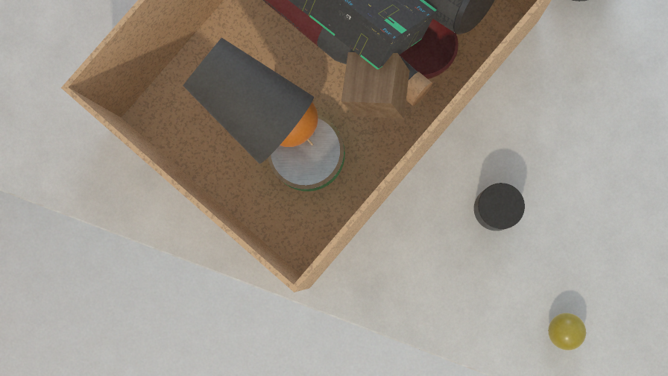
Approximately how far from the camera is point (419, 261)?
954 mm

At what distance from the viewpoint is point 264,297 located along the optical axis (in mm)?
1596

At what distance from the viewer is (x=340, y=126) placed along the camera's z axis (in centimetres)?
97.1

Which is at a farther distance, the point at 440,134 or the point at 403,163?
the point at 440,134

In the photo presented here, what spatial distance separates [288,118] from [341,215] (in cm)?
19.7

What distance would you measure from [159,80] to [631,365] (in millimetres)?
620

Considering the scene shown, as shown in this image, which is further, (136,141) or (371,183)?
(371,183)

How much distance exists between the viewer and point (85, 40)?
39.42 inches

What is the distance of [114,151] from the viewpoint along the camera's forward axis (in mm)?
987

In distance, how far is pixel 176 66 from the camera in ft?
3.24

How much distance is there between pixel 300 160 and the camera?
0.94m

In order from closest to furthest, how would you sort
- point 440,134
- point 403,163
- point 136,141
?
point 403,163 < point 136,141 < point 440,134

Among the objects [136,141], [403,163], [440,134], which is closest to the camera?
[403,163]

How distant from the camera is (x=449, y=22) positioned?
833 millimetres

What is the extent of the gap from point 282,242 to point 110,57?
0.28 metres

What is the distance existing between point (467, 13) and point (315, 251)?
31.3 centimetres

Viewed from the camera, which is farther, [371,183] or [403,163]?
[371,183]

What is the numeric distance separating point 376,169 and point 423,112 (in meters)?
0.09

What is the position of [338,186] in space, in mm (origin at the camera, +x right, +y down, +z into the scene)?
(5, -2, 965)

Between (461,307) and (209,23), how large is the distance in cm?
43.6

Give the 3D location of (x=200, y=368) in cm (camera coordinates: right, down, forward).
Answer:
(-25.0, 33.8, 159.0)

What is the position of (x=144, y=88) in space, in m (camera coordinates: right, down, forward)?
(-0.219, -0.115, 0.982)

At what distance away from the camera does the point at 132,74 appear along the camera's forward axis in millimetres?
927
